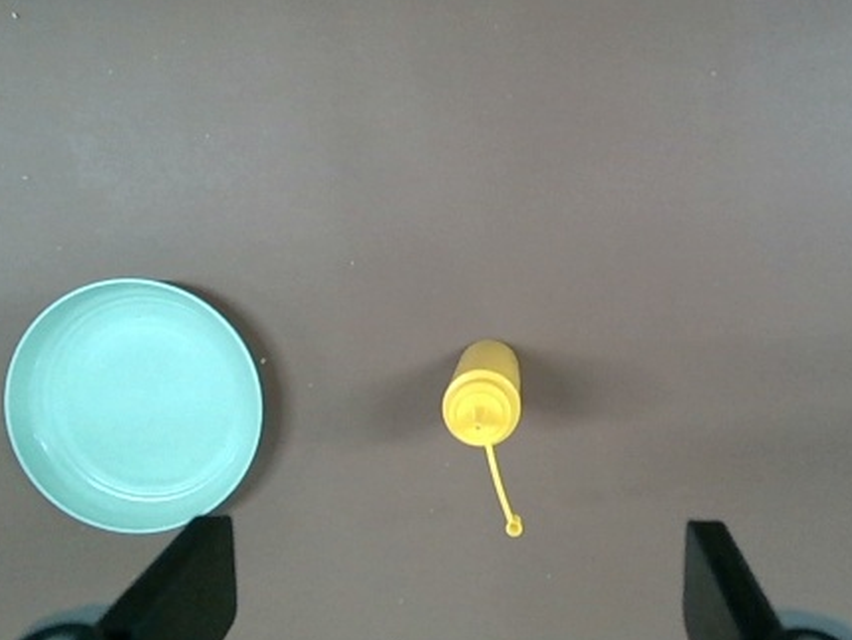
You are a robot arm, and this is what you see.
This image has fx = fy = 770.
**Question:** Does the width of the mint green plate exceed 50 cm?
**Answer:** no

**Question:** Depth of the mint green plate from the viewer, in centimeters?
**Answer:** 60.4 cm

